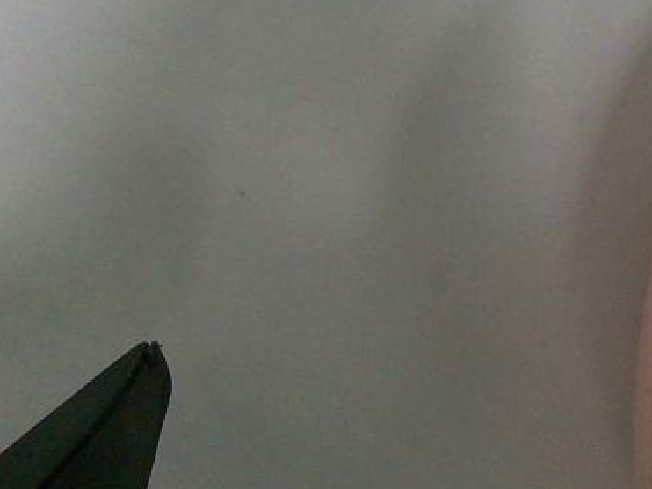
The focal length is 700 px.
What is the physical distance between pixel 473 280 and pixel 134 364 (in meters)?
0.056

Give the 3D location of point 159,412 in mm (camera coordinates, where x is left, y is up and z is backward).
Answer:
(25, -25, -107)

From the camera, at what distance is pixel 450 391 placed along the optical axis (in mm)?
115

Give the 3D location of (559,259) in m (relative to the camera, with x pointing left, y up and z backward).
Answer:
(-0.040, -0.003, -0.118)

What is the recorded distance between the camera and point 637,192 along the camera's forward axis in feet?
0.390

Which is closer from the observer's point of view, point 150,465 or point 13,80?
point 150,465

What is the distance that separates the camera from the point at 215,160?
0.122 metres

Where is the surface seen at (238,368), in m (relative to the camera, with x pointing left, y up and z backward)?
(0.014, -0.020, -0.114)

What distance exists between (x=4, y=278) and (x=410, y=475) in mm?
72

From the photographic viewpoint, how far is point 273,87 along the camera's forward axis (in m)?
0.126

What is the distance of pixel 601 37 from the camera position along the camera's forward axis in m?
0.128

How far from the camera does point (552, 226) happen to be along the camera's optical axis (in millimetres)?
120

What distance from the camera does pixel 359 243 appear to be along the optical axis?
120 millimetres

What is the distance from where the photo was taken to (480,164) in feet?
0.405

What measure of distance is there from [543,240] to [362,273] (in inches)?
1.25

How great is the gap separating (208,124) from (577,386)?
0.076 m

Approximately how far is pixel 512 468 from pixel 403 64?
7.2 centimetres

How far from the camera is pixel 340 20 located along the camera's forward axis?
12.9 cm

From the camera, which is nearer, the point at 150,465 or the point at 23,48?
the point at 150,465

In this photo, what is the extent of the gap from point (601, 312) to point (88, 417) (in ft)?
0.260
